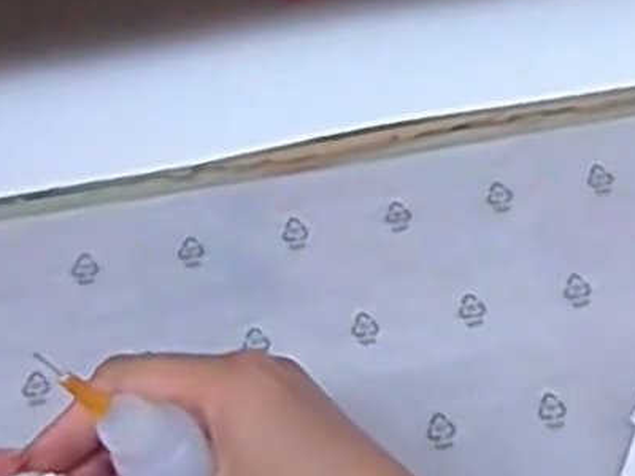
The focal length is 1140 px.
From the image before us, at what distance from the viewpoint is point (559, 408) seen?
0.39 meters

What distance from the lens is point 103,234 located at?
43.5 centimetres

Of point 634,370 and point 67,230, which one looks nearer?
point 634,370

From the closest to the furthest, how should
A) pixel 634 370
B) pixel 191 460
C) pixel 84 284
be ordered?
pixel 191 460, pixel 634 370, pixel 84 284

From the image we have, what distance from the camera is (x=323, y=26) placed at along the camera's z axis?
0.46 metres

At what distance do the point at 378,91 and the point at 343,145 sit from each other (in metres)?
0.03

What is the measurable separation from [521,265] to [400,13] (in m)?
0.12

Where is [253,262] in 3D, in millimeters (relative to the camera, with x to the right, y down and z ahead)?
(-23, 9, 426)

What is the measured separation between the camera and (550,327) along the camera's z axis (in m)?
0.40

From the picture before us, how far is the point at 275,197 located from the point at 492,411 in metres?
0.11

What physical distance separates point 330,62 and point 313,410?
188 millimetres

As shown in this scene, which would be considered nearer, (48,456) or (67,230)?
(48,456)

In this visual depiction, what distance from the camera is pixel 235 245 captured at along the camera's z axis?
0.43 metres

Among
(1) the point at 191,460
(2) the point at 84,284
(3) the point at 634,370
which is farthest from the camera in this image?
(2) the point at 84,284

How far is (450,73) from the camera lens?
451mm

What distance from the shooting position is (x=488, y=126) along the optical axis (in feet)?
1.41

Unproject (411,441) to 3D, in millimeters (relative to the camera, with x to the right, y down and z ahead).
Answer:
(32, 70, 391)

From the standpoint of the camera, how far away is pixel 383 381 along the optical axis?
1.311ft

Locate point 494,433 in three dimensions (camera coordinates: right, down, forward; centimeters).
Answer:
(6.1, 6.7, 38.9)

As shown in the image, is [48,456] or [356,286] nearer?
[48,456]

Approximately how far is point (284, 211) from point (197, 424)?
0.457 ft

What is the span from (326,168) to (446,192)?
46 mm

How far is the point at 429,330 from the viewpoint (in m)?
0.41
